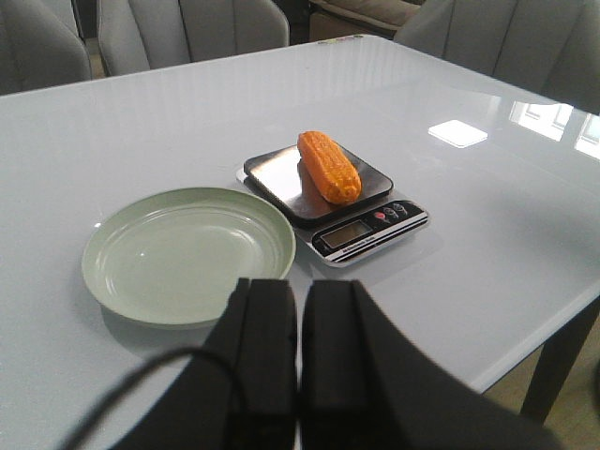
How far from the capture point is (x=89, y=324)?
39.4cm

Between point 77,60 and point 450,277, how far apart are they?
2.902 ft

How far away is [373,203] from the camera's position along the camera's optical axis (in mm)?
517

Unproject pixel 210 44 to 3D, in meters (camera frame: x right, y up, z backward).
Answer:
(-0.239, 0.422, -1.220)

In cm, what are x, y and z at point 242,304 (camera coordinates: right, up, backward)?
(-1.2, -2.1, -9.8)

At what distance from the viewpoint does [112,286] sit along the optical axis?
41.7cm

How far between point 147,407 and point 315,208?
24.1 cm

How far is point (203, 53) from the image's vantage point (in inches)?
48.29

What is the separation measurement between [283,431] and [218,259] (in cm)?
39.4

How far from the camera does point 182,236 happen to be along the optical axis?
1.585 ft

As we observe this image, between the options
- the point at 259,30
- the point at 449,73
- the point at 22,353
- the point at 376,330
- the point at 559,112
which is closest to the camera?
the point at 376,330

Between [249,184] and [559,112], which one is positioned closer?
[249,184]

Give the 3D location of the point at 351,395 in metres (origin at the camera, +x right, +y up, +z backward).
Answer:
(0.009, -0.032, -0.078)

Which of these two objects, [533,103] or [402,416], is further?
[533,103]

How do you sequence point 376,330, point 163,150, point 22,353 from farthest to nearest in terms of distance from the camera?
point 163,150, point 22,353, point 376,330

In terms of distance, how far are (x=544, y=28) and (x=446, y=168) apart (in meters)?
0.600

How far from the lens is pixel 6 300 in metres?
0.412

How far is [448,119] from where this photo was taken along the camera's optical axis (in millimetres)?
770

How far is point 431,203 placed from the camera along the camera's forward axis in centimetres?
56.8

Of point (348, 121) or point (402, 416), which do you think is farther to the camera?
point (348, 121)

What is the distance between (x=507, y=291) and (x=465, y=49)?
829mm

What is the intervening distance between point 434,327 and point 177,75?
0.685m

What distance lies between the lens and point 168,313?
0.398 m
